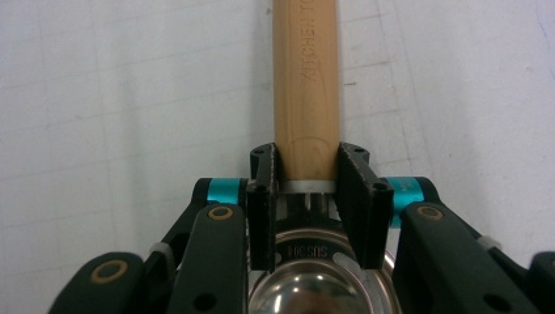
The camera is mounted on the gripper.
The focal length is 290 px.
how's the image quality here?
a bit soft and grainy
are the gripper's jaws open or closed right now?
closed around something
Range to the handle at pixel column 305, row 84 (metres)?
0.086 metres.
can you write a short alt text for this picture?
a black robot gripper holds a kitchen tool with a wooden handle and a shiny metal end over a white surface.
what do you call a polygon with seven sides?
a heptagon
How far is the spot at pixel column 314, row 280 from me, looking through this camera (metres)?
0.083 metres.
